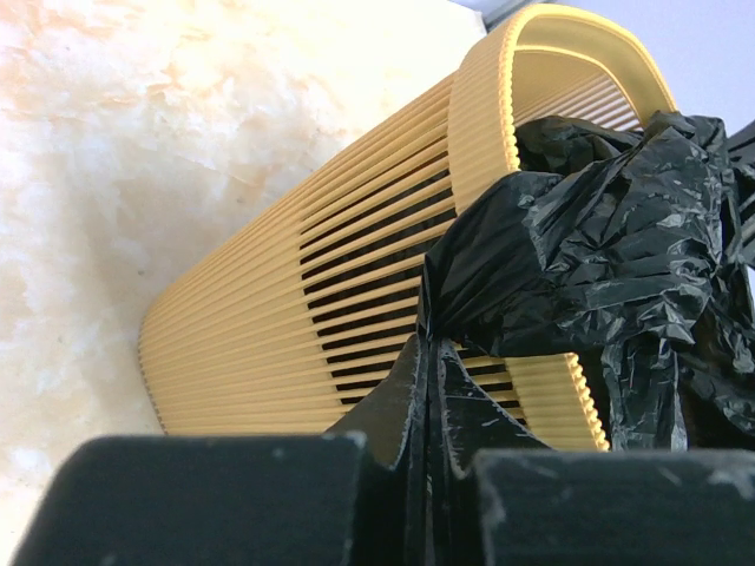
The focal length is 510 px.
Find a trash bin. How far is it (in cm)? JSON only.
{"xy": [276, 329], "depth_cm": 23.4}
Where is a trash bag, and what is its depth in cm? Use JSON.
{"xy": [585, 264], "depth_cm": 14.5}
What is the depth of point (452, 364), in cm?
11.9
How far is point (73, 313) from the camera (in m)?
0.305
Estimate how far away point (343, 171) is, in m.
0.218
